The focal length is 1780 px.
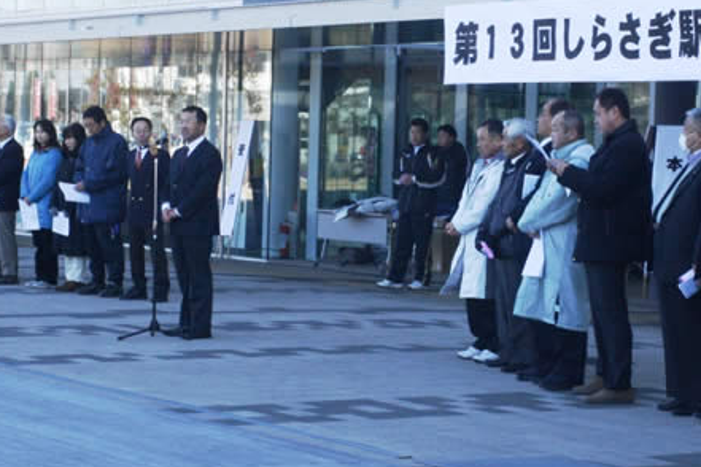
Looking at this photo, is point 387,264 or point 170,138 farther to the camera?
point 170,138

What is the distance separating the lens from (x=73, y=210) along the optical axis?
62.7ft

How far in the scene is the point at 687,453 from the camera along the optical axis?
963 centimetres

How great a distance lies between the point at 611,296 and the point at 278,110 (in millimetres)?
15594

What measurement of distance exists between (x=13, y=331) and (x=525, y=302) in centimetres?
484

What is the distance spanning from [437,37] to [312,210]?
387 cm

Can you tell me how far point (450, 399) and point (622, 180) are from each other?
5.89ft

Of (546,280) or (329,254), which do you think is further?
(329,254)

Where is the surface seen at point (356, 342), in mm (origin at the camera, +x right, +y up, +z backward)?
(53, -903, -14783)

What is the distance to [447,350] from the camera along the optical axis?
14413 mm

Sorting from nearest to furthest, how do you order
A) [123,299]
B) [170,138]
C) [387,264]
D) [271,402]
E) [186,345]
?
[271,402] → [186,345] → [123,299] → [387,264] → [170,138]

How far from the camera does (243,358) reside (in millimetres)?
13578

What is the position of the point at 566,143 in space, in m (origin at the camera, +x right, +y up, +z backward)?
(1.48, 0.61, -12.15)

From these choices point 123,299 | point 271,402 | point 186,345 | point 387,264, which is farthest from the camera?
point 387,264

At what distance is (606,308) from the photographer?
11.6 metres

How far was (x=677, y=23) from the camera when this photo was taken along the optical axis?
13.7 meters

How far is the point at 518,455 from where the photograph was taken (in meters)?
9.41

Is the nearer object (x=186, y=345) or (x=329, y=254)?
(x=186, y=345)

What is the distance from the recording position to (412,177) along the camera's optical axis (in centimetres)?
2102

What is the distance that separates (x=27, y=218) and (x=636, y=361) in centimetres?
805

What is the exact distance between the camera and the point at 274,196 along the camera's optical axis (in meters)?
26.8

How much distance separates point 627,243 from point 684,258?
1.96 feet

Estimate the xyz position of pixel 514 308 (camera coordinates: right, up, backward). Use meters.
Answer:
(1.17, -0.54, -12.66)
